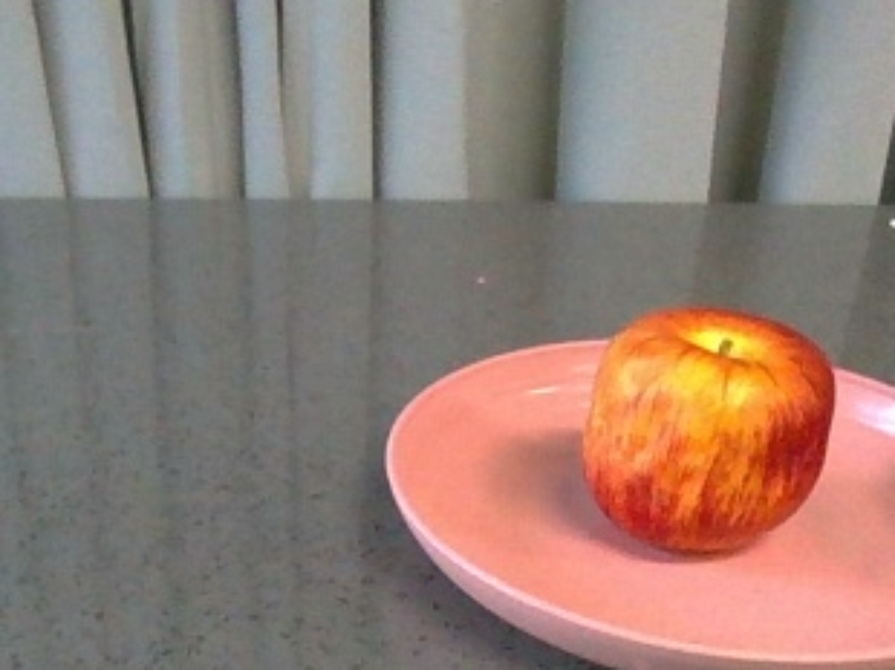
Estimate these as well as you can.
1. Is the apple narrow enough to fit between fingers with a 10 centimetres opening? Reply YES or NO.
YES
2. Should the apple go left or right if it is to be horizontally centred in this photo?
left
